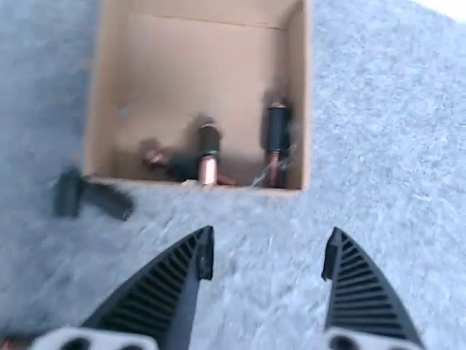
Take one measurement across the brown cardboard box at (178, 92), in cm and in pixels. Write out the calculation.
Real span ≈ 15.1 cm
Opposite edges: (91, 90), (310, 96)
Span in pixels = √((310 - 91)² + (96 - 90)²) = 219 px
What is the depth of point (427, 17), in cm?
31.1
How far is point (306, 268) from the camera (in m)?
0.271
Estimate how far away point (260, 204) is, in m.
0.275
